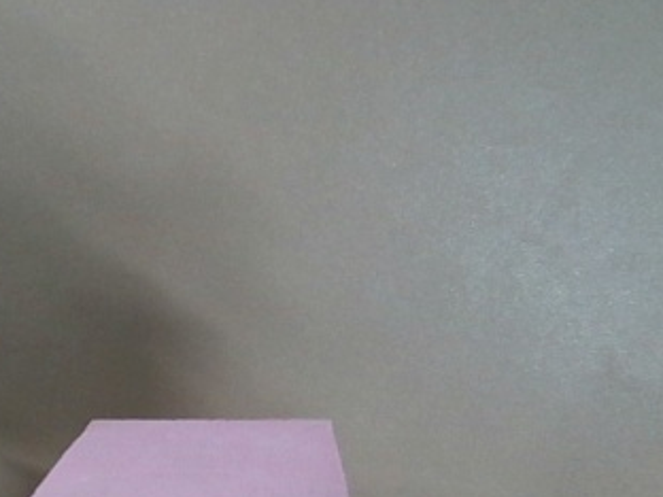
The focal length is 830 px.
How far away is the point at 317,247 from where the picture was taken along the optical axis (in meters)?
0.300

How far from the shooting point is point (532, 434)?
309 millimetres

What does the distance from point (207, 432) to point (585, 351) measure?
0.571ft

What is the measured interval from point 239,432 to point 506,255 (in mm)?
152

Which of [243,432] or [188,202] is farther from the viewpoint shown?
[188,202]

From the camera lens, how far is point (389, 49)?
11.63 inches

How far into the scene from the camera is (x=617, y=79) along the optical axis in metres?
0.300

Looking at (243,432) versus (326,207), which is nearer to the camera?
(243,432)

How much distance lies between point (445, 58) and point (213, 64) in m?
0.080

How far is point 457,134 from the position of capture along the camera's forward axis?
29.9 centimetres

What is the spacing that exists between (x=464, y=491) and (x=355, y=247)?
0.102 meters

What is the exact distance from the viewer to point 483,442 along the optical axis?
30.9 centimetres

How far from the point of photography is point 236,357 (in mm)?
302

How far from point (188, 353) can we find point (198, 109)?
0.089 m

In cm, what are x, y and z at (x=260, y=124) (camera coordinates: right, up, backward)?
(-2.6, 4.4, -29.6)

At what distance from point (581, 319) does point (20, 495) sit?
22.2 cm

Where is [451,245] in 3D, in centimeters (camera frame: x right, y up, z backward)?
(4.2, 0.1, -30.2)

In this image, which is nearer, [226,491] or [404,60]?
[226,491]

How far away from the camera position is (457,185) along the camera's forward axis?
301 millimetres

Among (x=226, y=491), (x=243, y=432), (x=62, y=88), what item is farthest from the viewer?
(x=62, y=88)

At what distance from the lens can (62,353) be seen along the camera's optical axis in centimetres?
29.9

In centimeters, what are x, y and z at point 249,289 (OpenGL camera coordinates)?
(-3.0, -1.5, -30.0)

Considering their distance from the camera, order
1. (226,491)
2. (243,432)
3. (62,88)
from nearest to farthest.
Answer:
1. (226,491)
2. (243,432)
3. (62,88)
